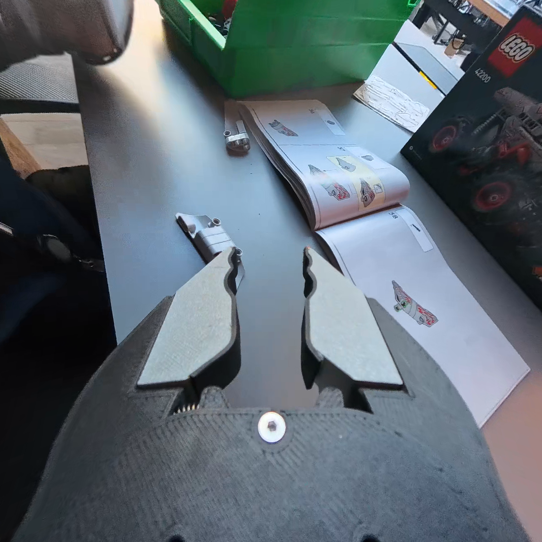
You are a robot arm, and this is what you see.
Question: farther from camera: the surface at 81,236 or the surface at 114,248?
A: the surface at 81,236
B: the surface at 114,248
Answer: A

Question: Compute the depth difference, the surface at 412,179 minus the surface at 239,363.
A: 21.5 cm
B: 14.1 cm
Answer: A

Question: How far is the surface at 114,248 away from the surface at 239,363?
A: 24.8 cm
B: 43.4 cm
C: 14.2 cm
Answer: C

Question: How much larger is the depth of the surface at 535,284 than that of the surface at 531,528?
A: 16.7 cm
B: 8.9 cm
Answer: B

Question: Guess how far the surface at 412,41 is from the lens.
A: 53.3 cm
B: 31.1 cm
C: 18.2 cm
Answer: A

